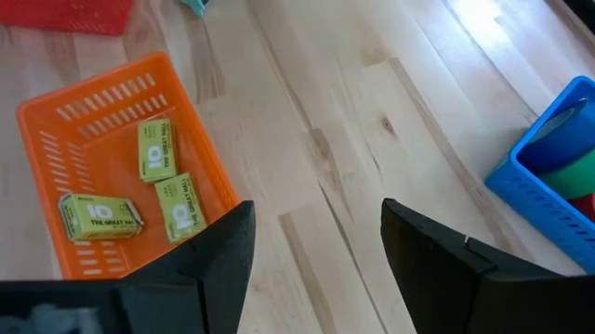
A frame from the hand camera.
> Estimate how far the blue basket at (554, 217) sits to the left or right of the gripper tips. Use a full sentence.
I need to move sideways to line up with the blue basket at (554, 217), and the move is 188 millimeters to the right.
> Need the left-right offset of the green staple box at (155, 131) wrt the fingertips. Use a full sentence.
The lateral shift required before the jaws line up with the green staple box at (155, 131) is 132 millimeters to the left.
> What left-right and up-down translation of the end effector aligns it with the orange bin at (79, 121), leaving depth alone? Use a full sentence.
The horizontal and vertical correction to target the orange bin at (79, 121) is 191 millimeters to the left and 4 millimeters up.
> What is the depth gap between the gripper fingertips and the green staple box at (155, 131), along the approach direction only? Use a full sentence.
The approach depth from the fingertips to the green staple box at (155, 131) is about 157 millimeters.
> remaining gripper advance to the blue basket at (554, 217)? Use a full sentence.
The along-axis distance from the fingertips to the blue basket at (554, 217) works out to 106 millimeters.
